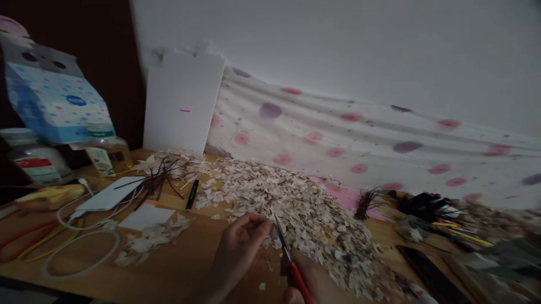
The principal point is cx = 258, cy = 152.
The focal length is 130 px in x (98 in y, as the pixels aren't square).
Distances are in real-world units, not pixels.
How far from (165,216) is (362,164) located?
0.838m

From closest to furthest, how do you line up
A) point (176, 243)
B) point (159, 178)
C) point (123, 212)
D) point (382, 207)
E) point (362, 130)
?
point (176, 243) < point (123, 212) < point (159, 178) < point (362, 130) < point (382, 207)

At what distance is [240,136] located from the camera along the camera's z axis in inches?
25.52

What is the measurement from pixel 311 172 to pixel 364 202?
27.3 cm

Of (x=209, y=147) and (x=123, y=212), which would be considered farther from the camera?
(x=209, y=147)

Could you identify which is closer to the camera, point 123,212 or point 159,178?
point 123,212

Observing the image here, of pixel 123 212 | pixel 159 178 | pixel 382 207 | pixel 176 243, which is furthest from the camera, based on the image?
pixel 382 207

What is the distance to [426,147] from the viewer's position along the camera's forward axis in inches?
22.70

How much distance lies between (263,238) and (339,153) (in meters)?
0.605

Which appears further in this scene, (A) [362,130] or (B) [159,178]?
(A) [362,130]

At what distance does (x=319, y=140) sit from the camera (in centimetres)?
61.3

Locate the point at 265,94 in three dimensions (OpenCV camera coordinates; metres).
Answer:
(0.028, -0.303, 0.521)

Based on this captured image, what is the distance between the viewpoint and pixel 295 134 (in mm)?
609

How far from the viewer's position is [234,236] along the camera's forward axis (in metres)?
0.199

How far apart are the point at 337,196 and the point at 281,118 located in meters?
0.549

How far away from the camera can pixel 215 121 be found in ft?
2.026

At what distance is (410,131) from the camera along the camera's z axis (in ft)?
1.759

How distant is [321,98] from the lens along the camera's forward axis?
50.4 cm

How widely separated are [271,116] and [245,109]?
0.115m

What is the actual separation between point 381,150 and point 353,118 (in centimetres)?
25.7

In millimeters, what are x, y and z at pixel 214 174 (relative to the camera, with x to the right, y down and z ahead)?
(-185, 124, 562)

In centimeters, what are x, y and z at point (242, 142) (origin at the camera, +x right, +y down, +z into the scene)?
(-7.9, -6.4, 67.0)

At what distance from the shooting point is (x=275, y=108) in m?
0.547
